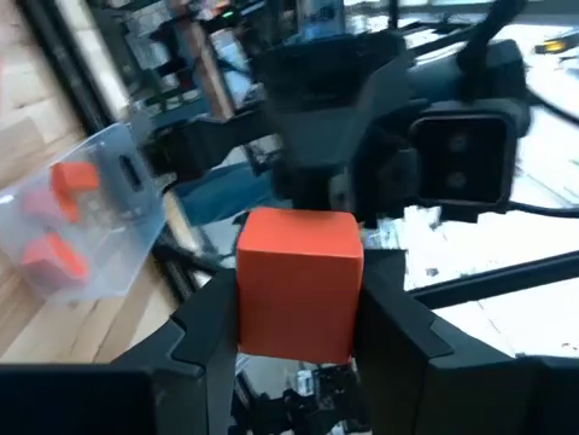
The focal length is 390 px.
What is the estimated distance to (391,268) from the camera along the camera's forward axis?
0.216m

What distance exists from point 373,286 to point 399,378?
0.025 meters

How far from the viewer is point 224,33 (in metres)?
1.602

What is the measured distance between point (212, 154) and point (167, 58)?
2.655 metres

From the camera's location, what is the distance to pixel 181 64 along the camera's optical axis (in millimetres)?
2795

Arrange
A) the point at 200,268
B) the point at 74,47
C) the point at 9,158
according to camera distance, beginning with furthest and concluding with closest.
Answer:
the point at 200,268, the point at 74,47, the point at 9,158

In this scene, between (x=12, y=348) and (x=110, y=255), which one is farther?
(x=110, y=255)

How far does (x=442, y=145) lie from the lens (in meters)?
0.213

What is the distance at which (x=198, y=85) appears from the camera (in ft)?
4.777

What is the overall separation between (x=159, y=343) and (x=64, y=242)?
1.073ft

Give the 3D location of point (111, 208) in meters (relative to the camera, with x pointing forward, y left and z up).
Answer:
(0.526, 0.249, 0.013)

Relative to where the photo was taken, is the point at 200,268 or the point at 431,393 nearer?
the point at 431,393

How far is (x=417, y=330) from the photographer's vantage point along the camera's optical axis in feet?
0.239

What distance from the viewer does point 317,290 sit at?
0.093 meters

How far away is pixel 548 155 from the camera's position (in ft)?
11.291

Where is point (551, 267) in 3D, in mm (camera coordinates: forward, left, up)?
(632, -403, -78)

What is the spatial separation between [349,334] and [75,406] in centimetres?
7.1
